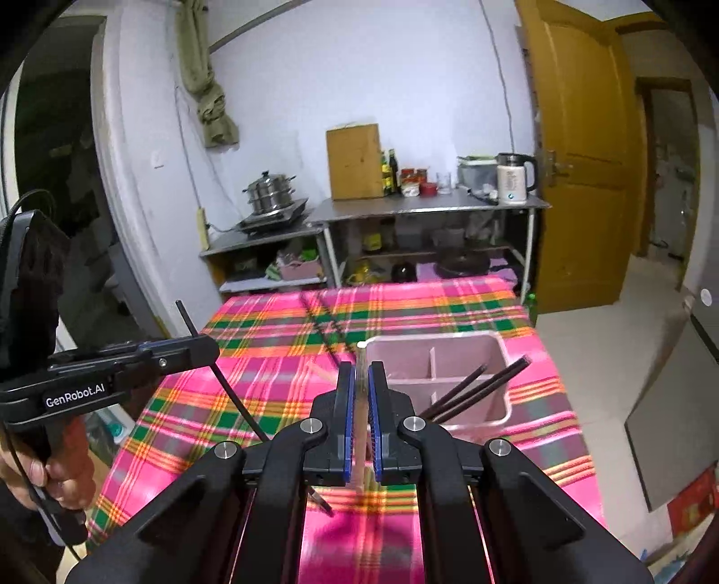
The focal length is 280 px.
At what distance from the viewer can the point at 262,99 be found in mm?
1307

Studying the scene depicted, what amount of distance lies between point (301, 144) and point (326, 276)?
0.85 meters

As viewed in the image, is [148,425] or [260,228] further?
[260,228]

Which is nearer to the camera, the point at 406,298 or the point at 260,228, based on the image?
the point at 406,298

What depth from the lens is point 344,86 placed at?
125.6cm

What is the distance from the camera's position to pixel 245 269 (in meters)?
1.54

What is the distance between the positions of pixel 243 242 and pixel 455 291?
1129 millimetres

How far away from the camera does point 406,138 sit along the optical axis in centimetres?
138.0

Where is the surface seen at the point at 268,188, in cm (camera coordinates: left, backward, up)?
(47.4, -132.0, 59.6)

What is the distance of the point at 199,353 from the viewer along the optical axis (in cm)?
14.5

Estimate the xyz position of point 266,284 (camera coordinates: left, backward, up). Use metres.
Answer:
(0.504, -1.463, 0.096)

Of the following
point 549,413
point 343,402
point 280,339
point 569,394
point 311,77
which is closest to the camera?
point 343,402

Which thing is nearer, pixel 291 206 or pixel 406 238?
pixel 291 206

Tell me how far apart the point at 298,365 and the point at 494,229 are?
56.61 inches

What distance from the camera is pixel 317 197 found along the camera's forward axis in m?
1.64

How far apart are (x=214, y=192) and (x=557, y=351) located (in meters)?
2.20

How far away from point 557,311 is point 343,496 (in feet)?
5.76

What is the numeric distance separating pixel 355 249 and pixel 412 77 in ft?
3.69

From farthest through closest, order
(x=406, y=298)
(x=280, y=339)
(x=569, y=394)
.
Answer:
(x=569, y=394) > (x=406, y=298) > (x=280, y=339)

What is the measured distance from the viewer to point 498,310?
1.708 ft

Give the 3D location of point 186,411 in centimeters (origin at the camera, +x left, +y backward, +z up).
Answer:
(31.8, -41.2, -20.3)

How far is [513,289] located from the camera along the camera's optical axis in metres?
1.36

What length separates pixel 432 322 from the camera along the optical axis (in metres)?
0.53
